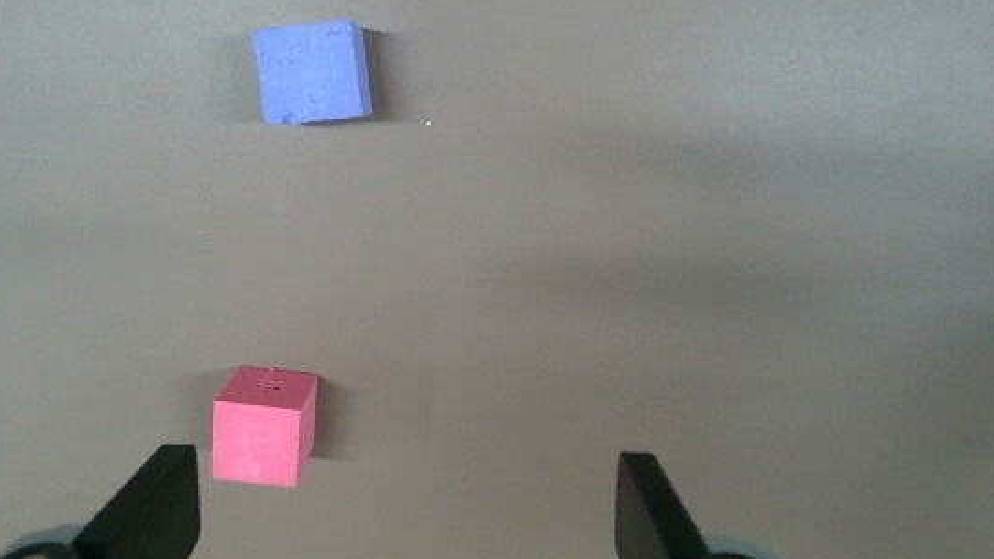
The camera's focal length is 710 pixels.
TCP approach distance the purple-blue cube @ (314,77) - 28.7 cm
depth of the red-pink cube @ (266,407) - 48.3 cm
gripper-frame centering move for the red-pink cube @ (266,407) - 11.7 cm to the left, 9.2 cm down
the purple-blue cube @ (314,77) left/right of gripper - Left
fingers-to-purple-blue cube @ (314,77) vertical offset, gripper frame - 12.7 cm up
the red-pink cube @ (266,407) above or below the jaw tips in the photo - Above
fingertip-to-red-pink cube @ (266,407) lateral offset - 11.7 cm to the left
